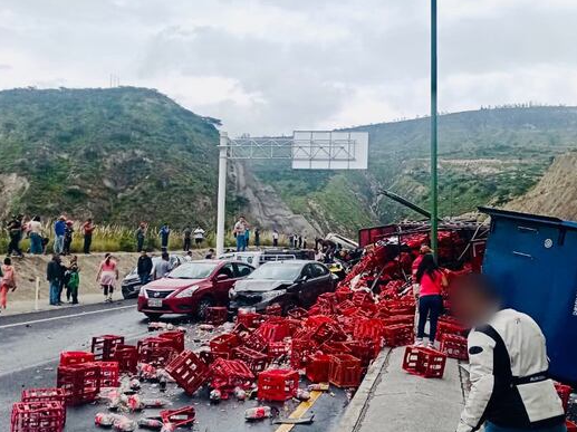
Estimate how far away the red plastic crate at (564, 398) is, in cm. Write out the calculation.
Opposite edges: (556, 381), (567, 412)
Actual size ≈ 38.5 cm
Size in pixels = √((567 − 556)² + (412 − 381)²) = 33 px
Focal length ≈ 610 px
Depth = focal length × actual size / size in pixels = 610 × 38.5 / 33 = 711.7 cm
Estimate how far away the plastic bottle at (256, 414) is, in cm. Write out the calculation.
Opposite edges: (244, 415), (271, 411)
Actual size ≈ 29.9 cm
Size in pixels = √((271 − 244)² + (415 − 411)²) = 27 px
Depth = focal length × actual size / size in pixels = 610 × 29.9 / 27 = 675.5 cm
